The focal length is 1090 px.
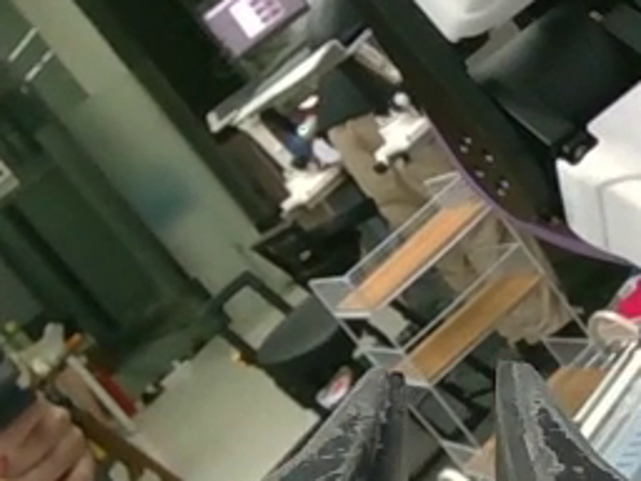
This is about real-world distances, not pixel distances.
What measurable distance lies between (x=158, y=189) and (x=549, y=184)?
417.0 centimetres

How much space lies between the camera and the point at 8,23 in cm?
453.0

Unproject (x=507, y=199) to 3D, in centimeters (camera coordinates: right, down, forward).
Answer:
(7.5, -1.7, 42.9)

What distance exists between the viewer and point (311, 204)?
9.988 feet

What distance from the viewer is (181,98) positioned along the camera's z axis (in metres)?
4.487

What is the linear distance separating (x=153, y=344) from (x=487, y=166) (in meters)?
4.107

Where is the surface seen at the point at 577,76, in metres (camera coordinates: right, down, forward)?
(0.096, -0.061, 0.396)

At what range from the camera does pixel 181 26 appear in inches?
175.61

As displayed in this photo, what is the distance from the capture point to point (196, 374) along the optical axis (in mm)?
4382

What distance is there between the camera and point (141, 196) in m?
4.503

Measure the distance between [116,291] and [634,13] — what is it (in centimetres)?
416.7

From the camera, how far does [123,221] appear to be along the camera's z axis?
4.495 m

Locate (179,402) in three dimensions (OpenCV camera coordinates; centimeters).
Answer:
(-51.7, 61.1, 423.1)

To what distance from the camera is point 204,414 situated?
3.970 metres

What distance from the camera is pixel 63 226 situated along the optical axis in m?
4.464
